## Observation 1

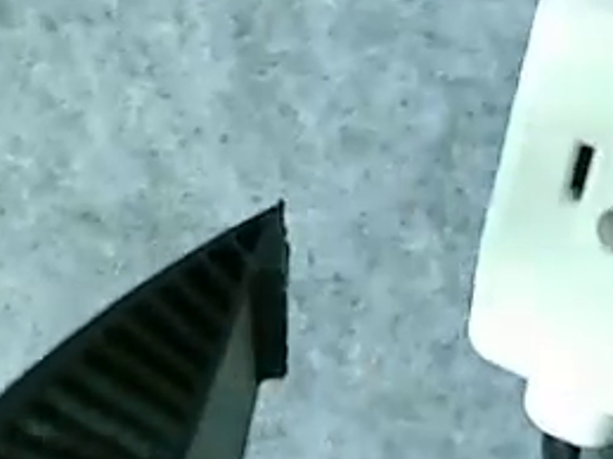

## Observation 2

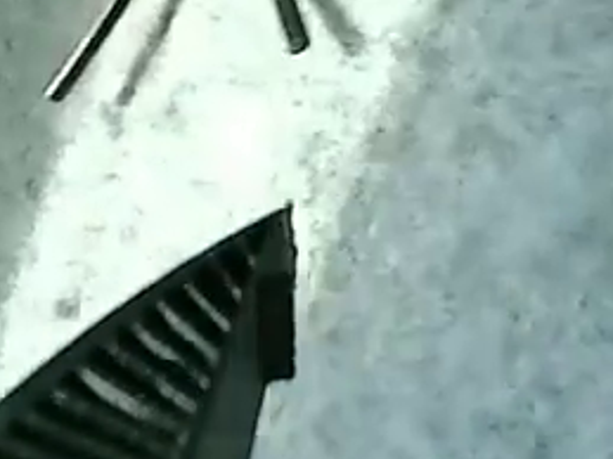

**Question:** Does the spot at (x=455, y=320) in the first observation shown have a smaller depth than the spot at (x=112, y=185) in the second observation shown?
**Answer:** Yes

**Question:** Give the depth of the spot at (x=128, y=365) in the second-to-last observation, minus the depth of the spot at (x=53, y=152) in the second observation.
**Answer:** -15.6 cm

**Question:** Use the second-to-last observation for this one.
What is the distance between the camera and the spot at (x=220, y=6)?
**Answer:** 13.7 cm

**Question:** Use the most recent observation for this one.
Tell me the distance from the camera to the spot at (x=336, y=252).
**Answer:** 20.5 cm

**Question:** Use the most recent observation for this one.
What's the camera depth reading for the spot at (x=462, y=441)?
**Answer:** 18.9 cm

